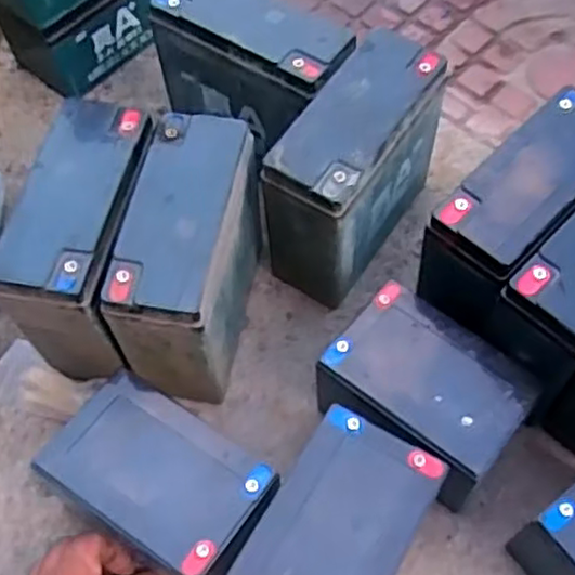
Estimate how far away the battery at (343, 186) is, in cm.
66.2
